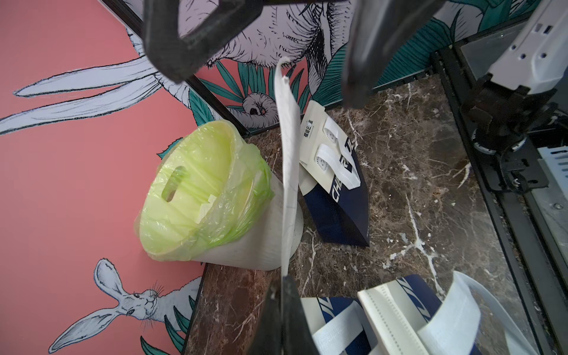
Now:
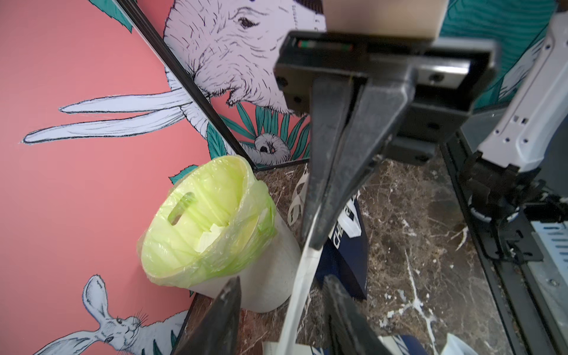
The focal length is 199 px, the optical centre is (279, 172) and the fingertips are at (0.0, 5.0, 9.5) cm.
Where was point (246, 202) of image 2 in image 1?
[236, 167]
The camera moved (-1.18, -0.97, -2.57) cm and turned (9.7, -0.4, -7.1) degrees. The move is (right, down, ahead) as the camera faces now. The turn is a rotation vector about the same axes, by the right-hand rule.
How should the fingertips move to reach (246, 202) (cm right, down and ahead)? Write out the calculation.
In image 1: (236, 167)
Lens distortion: small
With the camera's turn undone = (236, 167) rotated by (-9.7, 0.4, 7.1) degrees = (236, 196)
Shift in x = 236 - 246 = -10 px
Pixels from centre = 236 - 279 = -43 px
Depth = (focal length · move right - pixels from centre · move ahead) / shift = (199 · (-1.18) - (-43) · (-2.57)) / (-10) = (-234.82 - 110.51) / (-10) = -345.33 / (-10) = 34.5 cm
Right of the camera ≈ -5.7 cm
Down from the camera ≈ 4.9 cm
From the fingertips = (right, down, depth) - fingertips = (-5.7, 4.9, 34.5) - (0.0, 5.0, 9.5) = (-5.7, -0.1, 25.0) cm
If I closed now, would that point be between the fingertips? no
